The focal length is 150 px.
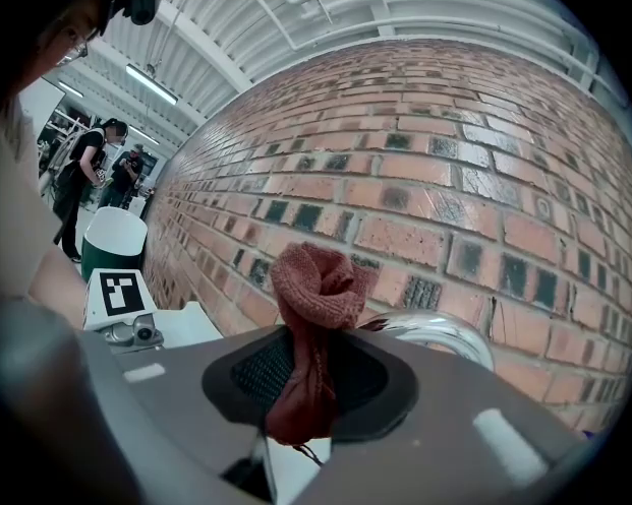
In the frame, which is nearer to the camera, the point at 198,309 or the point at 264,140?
the point at 198,309

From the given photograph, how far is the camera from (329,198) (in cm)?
25.1

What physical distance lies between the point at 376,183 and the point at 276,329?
238 mm

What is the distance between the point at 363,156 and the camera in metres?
0.243

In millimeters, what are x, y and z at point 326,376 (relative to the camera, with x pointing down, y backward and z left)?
(86, -90, -7)

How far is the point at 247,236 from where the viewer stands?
0.319m

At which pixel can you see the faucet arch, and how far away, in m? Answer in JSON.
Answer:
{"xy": [444, 326], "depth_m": 0.077}

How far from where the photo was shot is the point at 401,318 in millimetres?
91

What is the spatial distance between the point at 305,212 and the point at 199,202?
53.7 cm

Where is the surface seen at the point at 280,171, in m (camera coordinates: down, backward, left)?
(-0.190, -0.330, 0.083)

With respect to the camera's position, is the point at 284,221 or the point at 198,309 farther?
the point at 198,309

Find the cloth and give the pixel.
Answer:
(316, 299)

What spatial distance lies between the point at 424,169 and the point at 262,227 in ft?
1.023

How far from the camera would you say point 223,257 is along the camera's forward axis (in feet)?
1.121

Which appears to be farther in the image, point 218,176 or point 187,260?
point 218,176

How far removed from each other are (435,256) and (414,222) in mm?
53

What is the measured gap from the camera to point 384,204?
20.7 cm

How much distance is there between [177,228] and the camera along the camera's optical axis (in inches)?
23.46

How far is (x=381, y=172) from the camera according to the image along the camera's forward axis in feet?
0.727
